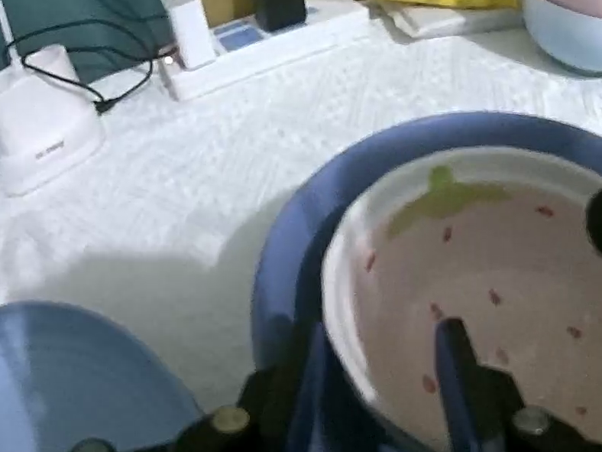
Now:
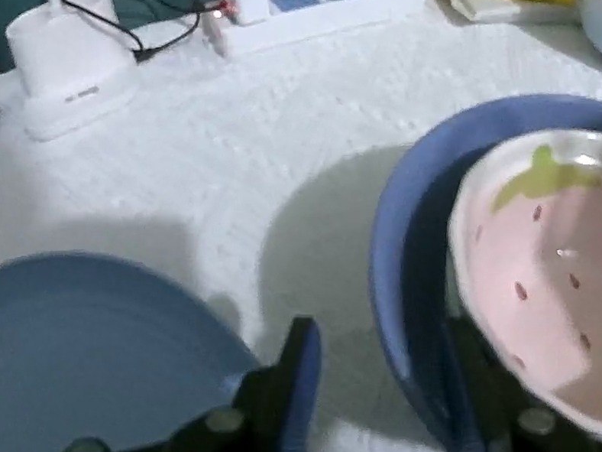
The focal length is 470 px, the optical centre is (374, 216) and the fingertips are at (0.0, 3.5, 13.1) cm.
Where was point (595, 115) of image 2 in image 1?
[498, 127]
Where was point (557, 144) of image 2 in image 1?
[456, 164]
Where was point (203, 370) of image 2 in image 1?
[148, 407]
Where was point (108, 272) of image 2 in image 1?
[70, 319]
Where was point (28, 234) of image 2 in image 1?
[4, 285]
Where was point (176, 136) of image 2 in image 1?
[133, 182]
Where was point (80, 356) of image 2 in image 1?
[50, 394]
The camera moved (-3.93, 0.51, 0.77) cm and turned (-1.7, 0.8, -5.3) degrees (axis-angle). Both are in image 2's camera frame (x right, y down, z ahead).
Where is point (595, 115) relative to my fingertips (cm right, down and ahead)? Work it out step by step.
In image 1: (498, 127)
Lens distortion: too large to triangulate
Depth ≈ 18.2 cm
Right of the camera ≈ 9.5 cm
Down from the camera ≈ -4.3 cm
From the fingertips = (right, down, depth) − fingertips = (9.5, -4.3, 18.2) − (0.0, 3.5, 13.1) = (9.5, -7.8, 5.1) cm
Would closing now pinch that exact spot? no
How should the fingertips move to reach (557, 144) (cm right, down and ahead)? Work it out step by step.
In image 1: (456, 164)
Lens distortion: too large to triangulate
Depth ≈ 16.7 cm
Right of the camera ≈ 6.9 cm
Down from the camera ≈ -2.7 cm
From the fingertips = (right, down, depth) − fingertips = (6.9, -2.7, 16.7) − (0.0, 3.5, 13.1) = (6.9, -6.2, 3.6) cm
Would closing now pinch that exact spot? no
